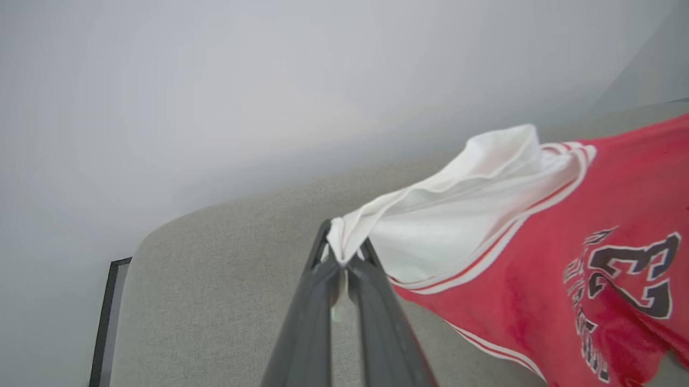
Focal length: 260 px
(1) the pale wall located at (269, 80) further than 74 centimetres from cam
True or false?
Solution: false
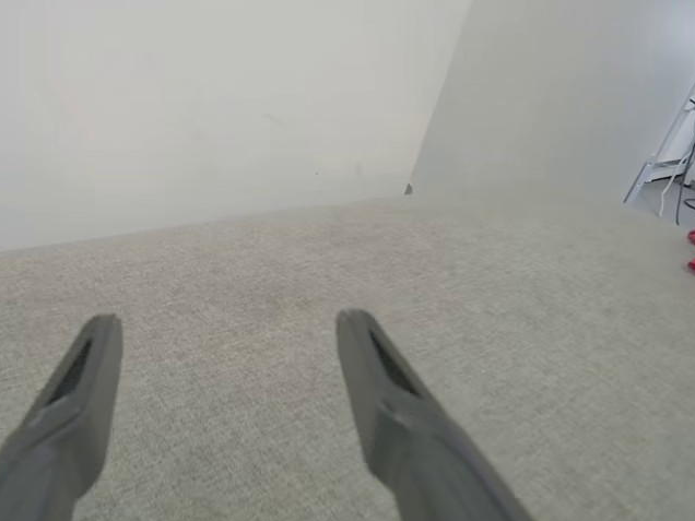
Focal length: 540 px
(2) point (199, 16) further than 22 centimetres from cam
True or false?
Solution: true
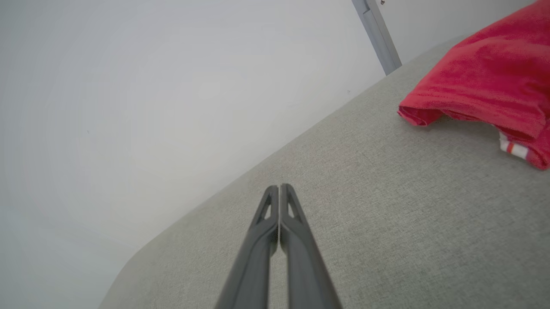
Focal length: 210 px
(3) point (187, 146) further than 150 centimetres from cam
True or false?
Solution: false
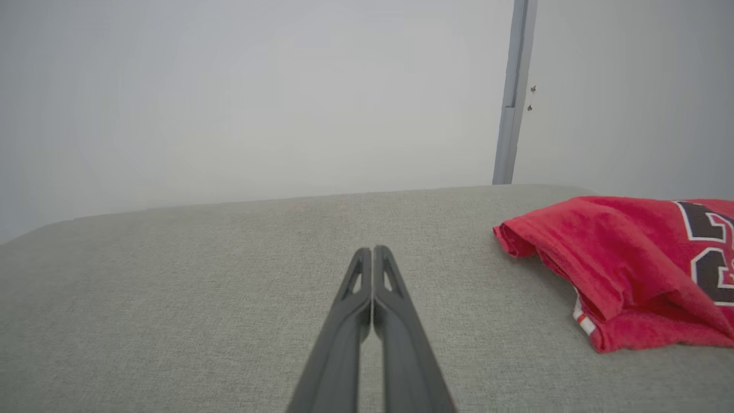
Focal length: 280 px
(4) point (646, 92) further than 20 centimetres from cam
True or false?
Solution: true
